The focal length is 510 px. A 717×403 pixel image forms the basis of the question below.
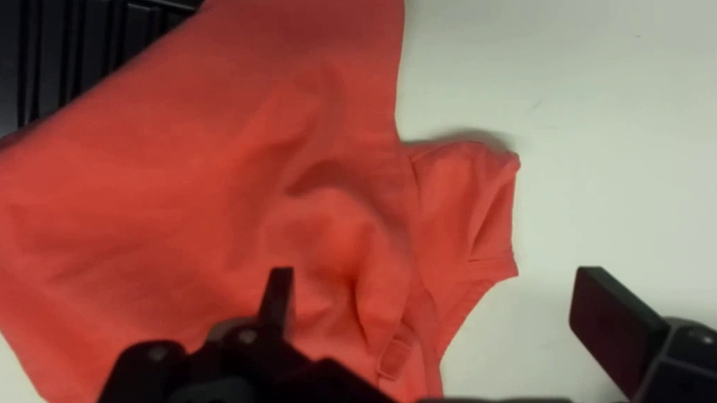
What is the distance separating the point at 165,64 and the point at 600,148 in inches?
9.09

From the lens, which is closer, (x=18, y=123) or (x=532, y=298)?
(x=18, y=123)

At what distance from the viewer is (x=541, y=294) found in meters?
0.322

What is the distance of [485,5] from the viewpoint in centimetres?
25.8

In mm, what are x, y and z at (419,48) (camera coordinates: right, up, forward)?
(29, 76, 259)

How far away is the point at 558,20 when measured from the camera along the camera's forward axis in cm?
26.7

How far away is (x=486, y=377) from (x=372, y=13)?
238 mm

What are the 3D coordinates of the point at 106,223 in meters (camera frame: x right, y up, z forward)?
(-0.109, -0.010, 0.216)

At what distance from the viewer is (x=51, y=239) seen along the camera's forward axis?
20.8 cm

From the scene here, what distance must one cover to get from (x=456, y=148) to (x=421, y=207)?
3.5 cm

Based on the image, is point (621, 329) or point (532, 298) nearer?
point (621, 329)

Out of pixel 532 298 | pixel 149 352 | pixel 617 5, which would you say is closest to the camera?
pixel 149 352

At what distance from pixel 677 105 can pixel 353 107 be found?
0.184m

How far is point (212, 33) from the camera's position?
0.206 meters

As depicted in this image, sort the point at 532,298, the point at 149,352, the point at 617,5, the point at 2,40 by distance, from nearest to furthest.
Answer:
the point at 149,352, the point at 2,40, the point at 617,5, the point at 532,298

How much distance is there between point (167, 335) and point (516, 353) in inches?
8.75

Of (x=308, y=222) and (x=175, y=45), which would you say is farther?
(x=308, y=222)

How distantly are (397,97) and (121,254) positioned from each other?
5.98 inches

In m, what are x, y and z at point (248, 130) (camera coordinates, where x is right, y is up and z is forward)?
(-0.048, 0.031, 0.223)

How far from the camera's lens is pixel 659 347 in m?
0.117

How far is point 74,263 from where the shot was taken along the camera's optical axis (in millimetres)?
211

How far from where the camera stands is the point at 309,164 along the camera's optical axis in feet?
0.764

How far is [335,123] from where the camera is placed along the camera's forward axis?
0.240m
